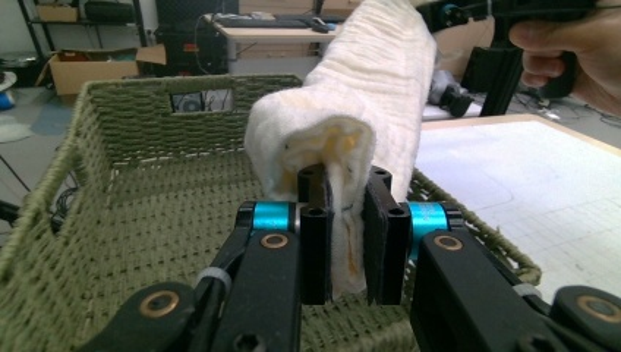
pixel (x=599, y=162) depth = 1.9 ft.
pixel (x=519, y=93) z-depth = 10.2 ft.
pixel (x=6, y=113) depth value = 6.6 ft.
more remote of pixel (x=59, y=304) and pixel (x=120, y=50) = Pixel (x=120, y=50).
